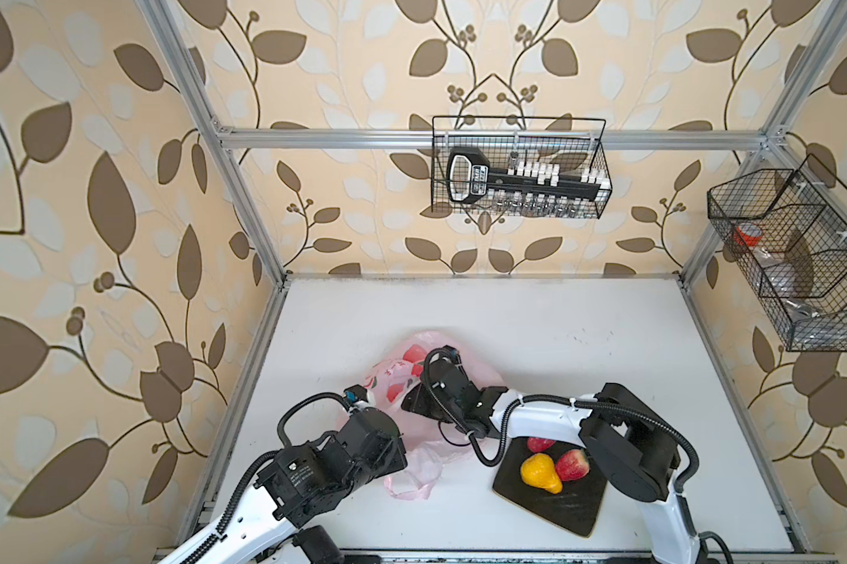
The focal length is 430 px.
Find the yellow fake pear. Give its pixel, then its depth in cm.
(537, 470), 81.4 cm
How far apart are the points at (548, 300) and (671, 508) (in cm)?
71.3
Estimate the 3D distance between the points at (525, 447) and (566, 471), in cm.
9.6
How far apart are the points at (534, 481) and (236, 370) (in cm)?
77.7
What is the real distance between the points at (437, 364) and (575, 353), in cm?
47.4
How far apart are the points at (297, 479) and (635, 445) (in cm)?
41.3
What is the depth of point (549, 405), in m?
0.61
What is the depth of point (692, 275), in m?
1.23
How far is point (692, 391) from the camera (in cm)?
99.3
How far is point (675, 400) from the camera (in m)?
0.98
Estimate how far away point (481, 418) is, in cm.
68.5
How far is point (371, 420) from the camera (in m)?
0.55
